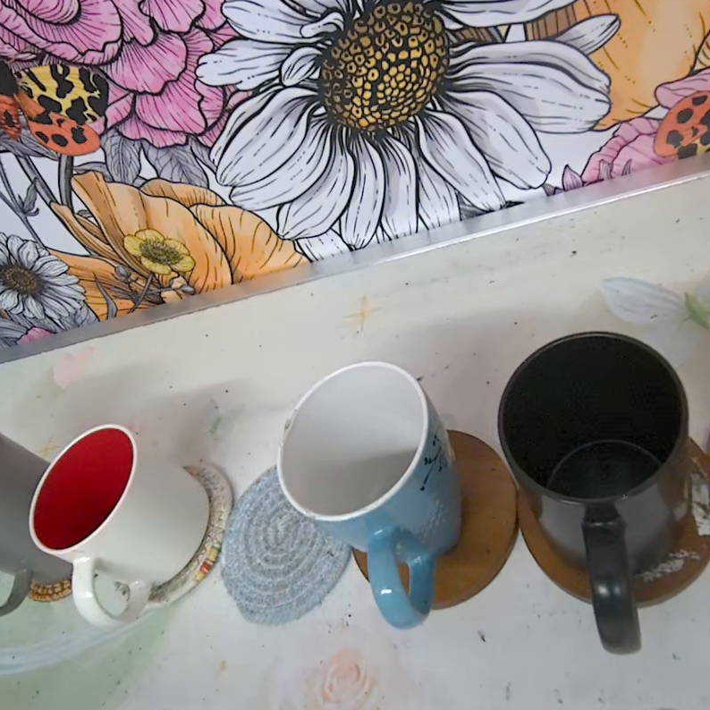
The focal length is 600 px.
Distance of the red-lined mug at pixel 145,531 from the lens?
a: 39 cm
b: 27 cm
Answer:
a
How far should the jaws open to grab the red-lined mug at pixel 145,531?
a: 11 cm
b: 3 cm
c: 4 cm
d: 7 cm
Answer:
a
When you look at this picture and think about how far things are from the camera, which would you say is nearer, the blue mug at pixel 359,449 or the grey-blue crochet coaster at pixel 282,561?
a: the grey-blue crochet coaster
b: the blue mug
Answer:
b
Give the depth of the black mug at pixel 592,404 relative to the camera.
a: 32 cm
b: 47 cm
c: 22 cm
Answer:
a
